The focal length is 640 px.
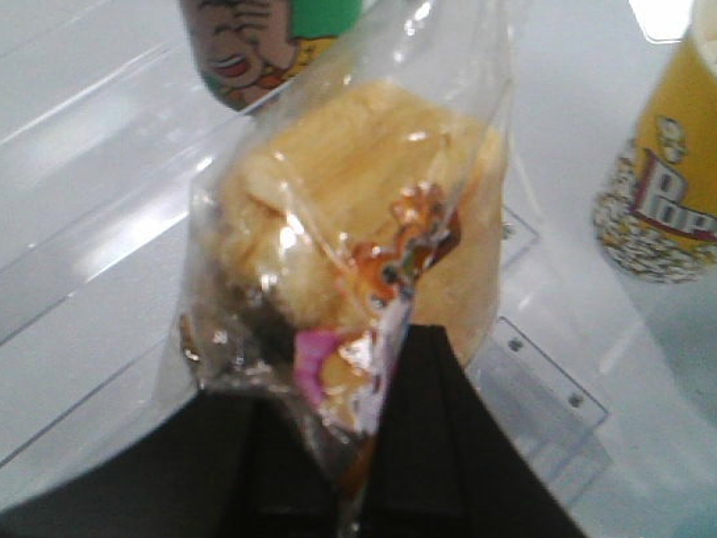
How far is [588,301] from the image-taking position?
41.8 cm

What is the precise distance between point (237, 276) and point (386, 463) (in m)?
0.036

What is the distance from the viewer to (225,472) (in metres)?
0.073

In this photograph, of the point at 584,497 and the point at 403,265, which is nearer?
the point at 403,265

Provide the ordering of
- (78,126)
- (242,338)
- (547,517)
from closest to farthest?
(547,517), (242,338), (78,126)

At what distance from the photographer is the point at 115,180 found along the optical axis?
45.4 centimetres

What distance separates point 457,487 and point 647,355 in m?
0.367

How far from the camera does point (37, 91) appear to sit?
48.7cm

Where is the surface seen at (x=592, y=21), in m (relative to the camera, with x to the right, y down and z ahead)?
(0.191, -0.201, 0.518)

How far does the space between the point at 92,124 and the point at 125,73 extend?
5.3 centimetres

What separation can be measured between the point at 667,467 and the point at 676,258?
4.66 inches

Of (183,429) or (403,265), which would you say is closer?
(183,429)

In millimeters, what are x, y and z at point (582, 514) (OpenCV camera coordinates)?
(121, 133, 364)

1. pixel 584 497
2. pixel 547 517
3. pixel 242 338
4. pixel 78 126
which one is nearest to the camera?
pixel 547 517

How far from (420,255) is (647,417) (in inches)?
13.09

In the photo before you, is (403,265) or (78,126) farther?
(78,126)

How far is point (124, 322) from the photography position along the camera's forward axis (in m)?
0.410

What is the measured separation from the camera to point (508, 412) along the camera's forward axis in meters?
0.388

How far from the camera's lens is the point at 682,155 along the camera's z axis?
312 millimetres

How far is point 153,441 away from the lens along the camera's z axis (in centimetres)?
7.8

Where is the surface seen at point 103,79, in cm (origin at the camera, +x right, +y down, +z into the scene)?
(-19.8, -14.7, 49.3)

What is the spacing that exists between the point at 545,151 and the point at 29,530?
0.450 m

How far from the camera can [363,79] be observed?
0.134 meters
